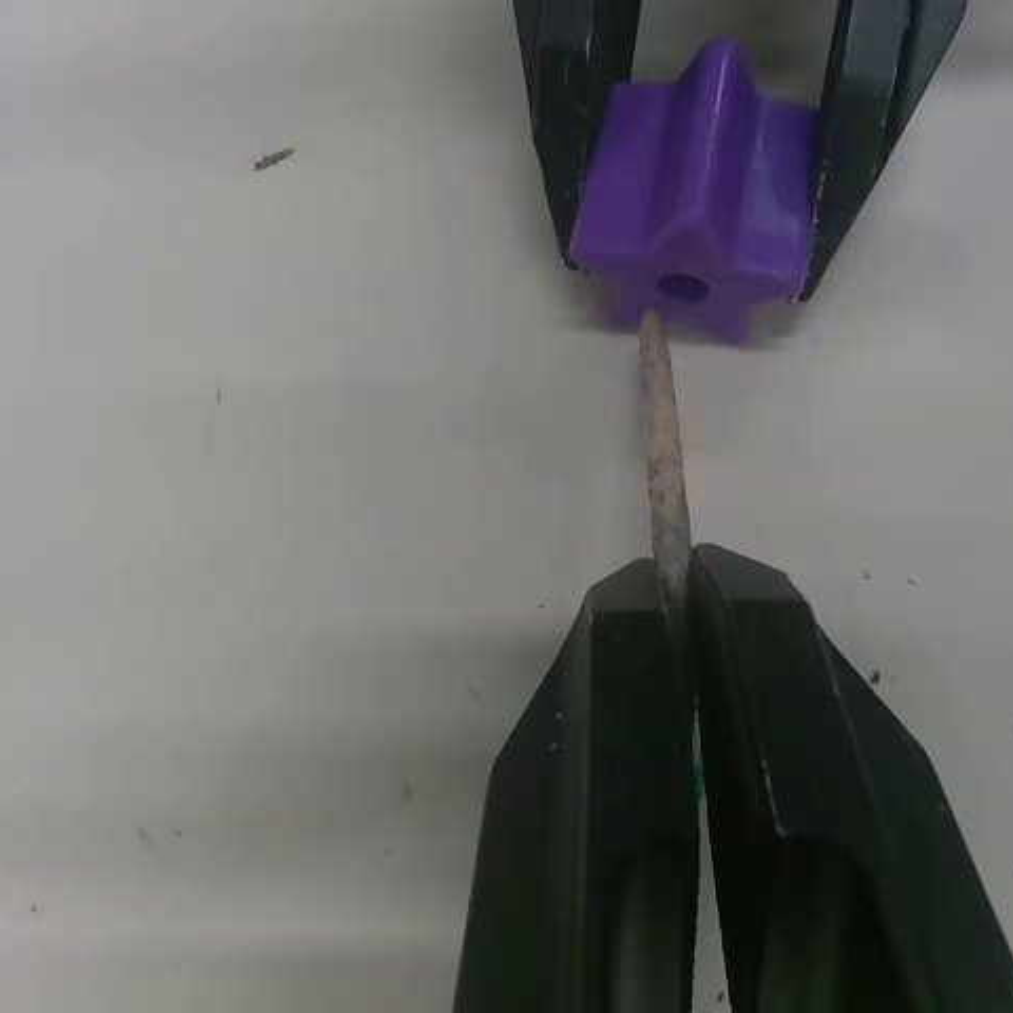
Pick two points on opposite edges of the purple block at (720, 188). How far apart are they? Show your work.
True span ~ 3.0 cm
Edge pixels: (590, 170), (809, 201)
Span in the image = sqrt((809 - 590)**2 + (201 - 170)**2) = 221 px
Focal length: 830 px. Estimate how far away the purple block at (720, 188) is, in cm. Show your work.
Depth = focal length * true span / span in the image = 830 * 3.0 / 221 = 11.3 cm
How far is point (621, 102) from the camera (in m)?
0.12
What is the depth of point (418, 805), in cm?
10.7
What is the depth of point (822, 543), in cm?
11.5
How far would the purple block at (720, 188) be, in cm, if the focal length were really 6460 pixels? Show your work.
Depth = focal length * true span / span in the image = 6460 * 3.0 / 221 = 87.7 cm
